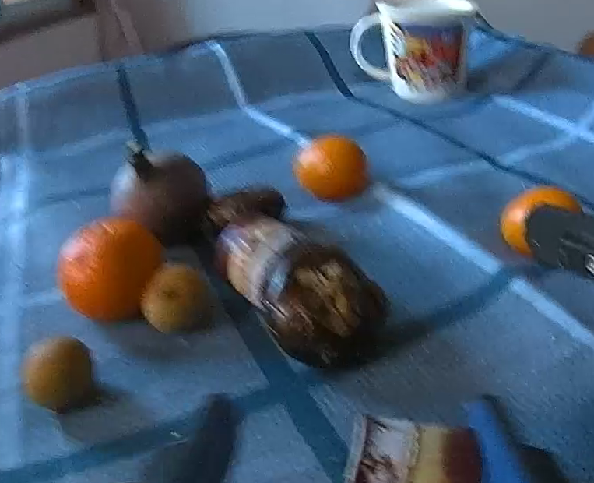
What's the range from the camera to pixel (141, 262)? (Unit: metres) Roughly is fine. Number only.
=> 0.19
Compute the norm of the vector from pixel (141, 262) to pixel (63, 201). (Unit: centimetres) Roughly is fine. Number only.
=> 15
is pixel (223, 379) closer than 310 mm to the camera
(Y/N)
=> Y.
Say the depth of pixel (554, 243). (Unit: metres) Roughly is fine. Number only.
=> 0.13
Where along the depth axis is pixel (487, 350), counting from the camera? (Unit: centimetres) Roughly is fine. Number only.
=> 16
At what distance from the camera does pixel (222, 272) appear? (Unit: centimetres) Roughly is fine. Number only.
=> 19
